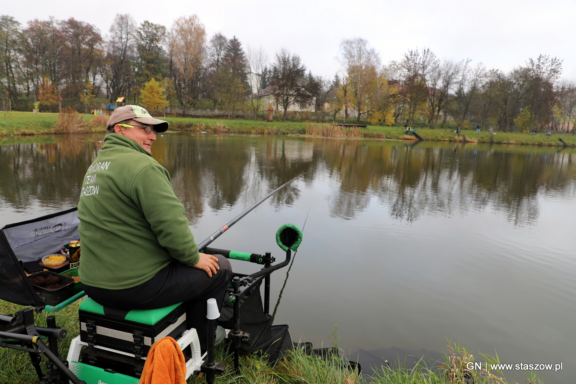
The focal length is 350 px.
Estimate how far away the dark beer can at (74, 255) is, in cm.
242.6
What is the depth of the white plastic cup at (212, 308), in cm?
172.1
